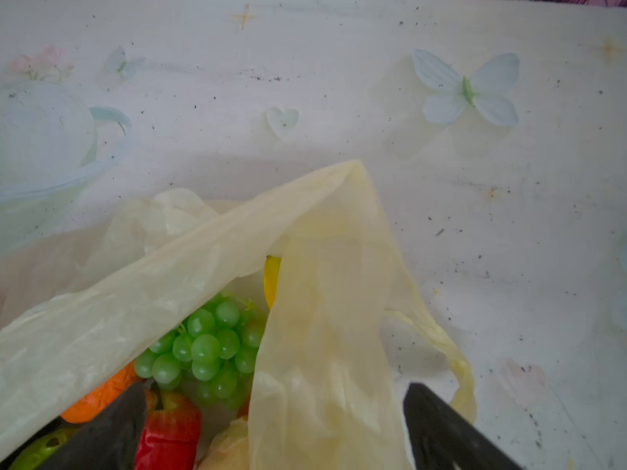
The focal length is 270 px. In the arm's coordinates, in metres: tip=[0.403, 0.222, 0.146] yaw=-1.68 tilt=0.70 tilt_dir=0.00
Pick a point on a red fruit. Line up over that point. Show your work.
Red fruit: at (168, 443)
Spot straight below the gripper: (287, 349)
Gap right in the image ≈ -0.073 m
Gap up in the image ≈ -0.045 m
Image right, in the arm's axes = (cos(yaw), sin(yaw)) = (cos(-1.68), sin(-1.68)) = (-0.109, -0.994)
Image up, in the arm's axes = (-sin(yaw), cos(yaw)) = (0.994, -0.109)
Move = gap right × image right + gap up × image up = -0.073 × (-0.109, -0.994) + (-0.045) × (0.994, -0.109) = (-0.037, 0.077) m
Goal = tip + move = (0.403, 0.222) + (-0.037, 0.077) = (0.366, 0.299) m
Distance to move = √((-0.037)² + 0.077²) = 0.085 m
Lined up before the move (within 0.02 m)? 0.085 ≥ 0.02, so no
